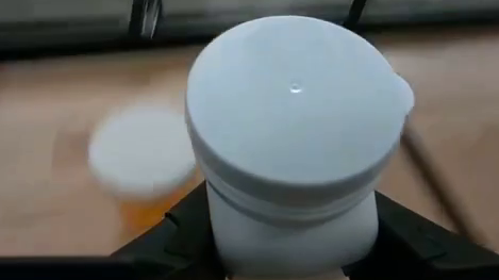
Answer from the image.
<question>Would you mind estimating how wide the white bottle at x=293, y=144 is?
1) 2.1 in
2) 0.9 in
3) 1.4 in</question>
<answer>3</answer>
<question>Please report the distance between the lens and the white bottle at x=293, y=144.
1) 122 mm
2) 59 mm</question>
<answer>2</answer>
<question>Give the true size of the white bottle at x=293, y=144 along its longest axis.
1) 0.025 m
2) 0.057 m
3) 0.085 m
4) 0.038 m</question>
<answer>2</answer>
